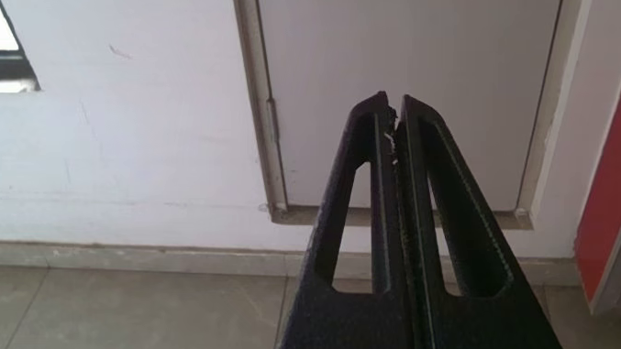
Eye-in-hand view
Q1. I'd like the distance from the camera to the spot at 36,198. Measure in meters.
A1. 1.381

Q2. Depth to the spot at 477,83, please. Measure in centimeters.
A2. 106.4

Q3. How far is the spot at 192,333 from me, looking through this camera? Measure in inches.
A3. 53.2

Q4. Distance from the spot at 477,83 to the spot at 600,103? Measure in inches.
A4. 8.5

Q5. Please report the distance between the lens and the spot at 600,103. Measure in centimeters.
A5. 101.3

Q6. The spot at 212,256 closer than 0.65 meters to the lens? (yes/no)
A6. No

